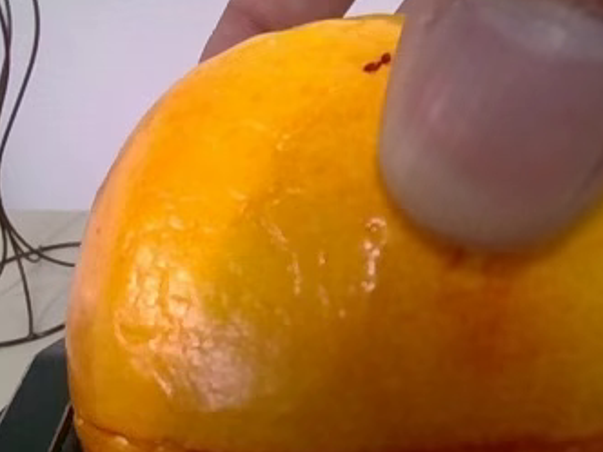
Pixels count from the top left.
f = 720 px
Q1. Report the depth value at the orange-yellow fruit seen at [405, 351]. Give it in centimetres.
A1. Looks like 5.4 centimetres.

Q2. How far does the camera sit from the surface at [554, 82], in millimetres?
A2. It's 60 millimetres away.

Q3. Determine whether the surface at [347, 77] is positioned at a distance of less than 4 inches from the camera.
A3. Yes

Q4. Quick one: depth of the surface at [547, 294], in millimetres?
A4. Approximately 56 millimetres.

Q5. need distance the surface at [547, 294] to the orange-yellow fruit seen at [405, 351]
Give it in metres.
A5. approx 0.012 metres

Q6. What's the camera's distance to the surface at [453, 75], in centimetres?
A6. 5.8 centimetres from the camera.

